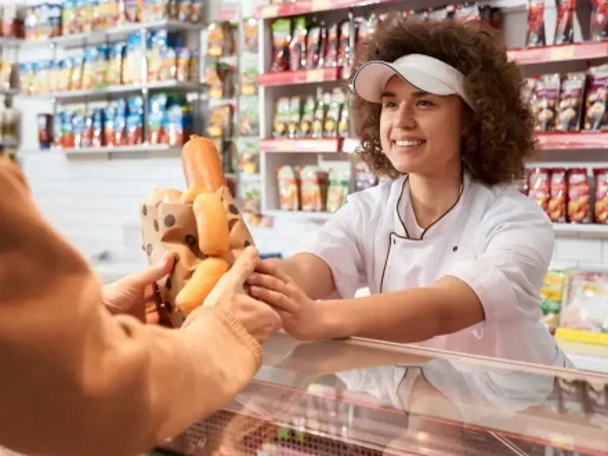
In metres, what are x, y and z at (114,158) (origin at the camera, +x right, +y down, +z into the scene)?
(-1.36, -0.50, 5.58)

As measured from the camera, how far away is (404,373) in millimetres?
1302

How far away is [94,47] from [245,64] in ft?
4.46

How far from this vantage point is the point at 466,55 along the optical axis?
2.13m

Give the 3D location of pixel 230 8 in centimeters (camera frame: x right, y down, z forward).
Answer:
(-45, -133, 476)

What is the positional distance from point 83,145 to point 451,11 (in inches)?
109

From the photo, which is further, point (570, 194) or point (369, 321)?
point (570, 194)

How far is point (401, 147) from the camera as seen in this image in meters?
2.12

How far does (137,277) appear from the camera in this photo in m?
1.21

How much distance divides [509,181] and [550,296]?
136cm

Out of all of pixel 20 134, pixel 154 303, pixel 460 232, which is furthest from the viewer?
pixel 20 134

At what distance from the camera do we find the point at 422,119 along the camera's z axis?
210cm

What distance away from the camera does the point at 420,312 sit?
5.77ft

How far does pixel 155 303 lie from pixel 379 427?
40 centimetres

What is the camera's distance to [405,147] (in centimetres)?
211

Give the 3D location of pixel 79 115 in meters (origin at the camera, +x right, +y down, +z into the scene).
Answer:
(-1.54, -0.77, 5.37)

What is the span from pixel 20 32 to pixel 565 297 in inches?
179

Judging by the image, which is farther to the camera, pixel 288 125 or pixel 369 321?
pixel 288 125

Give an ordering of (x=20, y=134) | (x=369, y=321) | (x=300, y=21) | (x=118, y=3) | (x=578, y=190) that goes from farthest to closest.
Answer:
(x=20, y=134) > (x=118, y=3) > (x=300, y=21) > (x=578, y=190) > (x=369, y=321)

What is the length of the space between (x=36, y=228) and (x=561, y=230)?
3.16m

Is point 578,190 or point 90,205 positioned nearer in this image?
point 578,190

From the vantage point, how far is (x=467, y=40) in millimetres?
2133

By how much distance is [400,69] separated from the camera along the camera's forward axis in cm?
204
